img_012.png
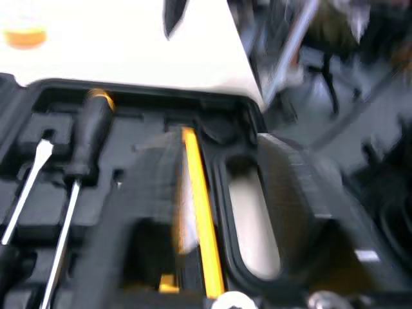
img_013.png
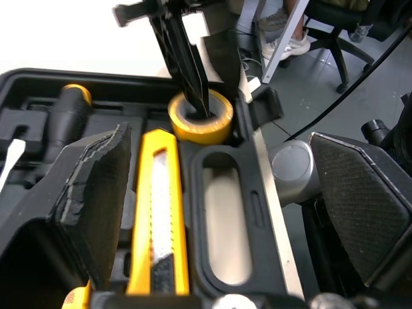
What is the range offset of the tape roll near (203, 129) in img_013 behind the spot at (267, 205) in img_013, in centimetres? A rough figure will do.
3 centimetres.
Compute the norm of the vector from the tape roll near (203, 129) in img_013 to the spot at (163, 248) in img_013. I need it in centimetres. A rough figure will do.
10 centimetres.
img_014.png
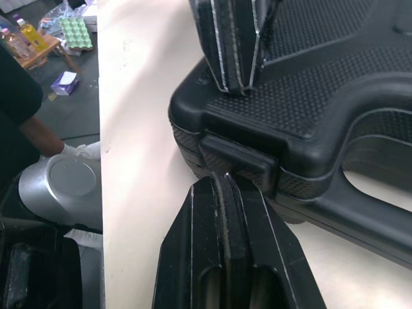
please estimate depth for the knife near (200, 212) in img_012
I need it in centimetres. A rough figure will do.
16 centimetres.
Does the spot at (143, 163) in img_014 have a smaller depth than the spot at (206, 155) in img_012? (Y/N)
Y.
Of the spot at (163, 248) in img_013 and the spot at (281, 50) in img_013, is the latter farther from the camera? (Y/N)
Y.
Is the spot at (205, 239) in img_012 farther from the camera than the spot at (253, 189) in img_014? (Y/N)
Y.
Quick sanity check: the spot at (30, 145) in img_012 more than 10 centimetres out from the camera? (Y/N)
Y.
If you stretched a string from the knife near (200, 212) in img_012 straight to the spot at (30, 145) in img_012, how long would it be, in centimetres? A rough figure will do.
13 centimetres.
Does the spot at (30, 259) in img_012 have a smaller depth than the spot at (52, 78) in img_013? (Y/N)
Y.
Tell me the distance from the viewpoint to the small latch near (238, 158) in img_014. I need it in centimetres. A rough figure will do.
9 centimetres.
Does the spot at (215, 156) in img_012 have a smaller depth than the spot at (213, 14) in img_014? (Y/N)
N.
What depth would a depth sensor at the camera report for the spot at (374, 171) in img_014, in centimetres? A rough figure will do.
11 centimetres.
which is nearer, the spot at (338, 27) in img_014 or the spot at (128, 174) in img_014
The spot at (338, 27) in img_014.
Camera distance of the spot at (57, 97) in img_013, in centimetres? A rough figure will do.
23 centimetres.
